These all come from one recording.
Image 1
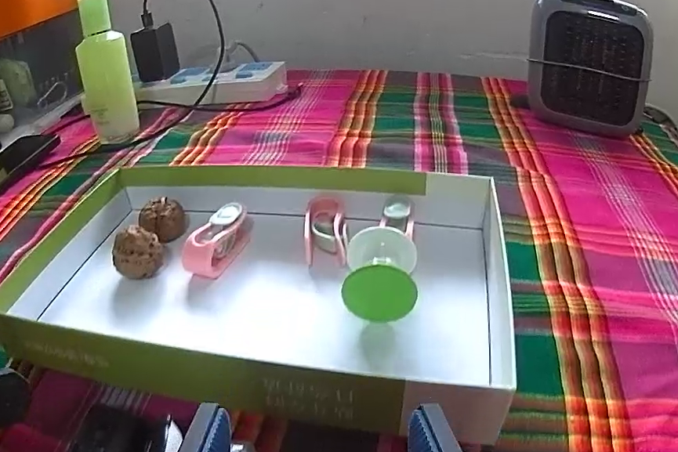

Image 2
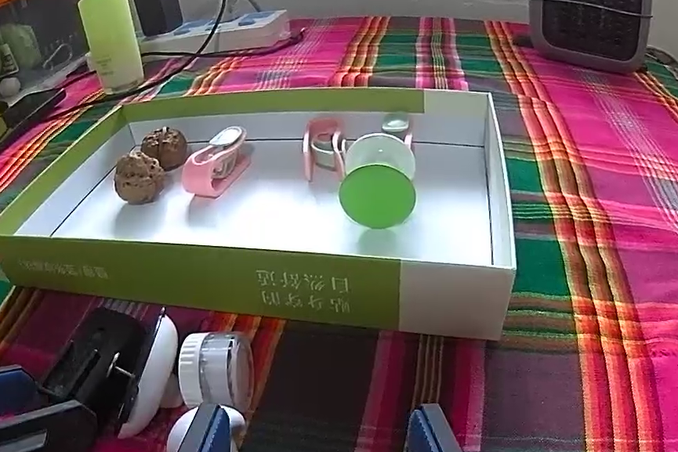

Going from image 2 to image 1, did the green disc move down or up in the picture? down
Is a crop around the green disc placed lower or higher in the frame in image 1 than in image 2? lower
